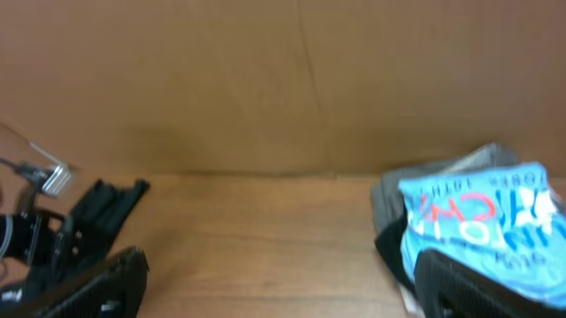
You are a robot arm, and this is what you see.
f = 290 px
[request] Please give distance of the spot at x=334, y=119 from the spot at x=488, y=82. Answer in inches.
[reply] About 9.8 inches.
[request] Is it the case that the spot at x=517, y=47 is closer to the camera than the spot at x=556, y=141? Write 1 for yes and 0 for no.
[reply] 1
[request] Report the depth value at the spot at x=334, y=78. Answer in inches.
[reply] About 18.9 inches.
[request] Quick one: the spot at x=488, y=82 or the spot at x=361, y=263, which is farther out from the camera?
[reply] The spot at x=361, y=263.
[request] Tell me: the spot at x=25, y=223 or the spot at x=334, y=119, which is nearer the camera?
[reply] The spot at x=25, y=223.
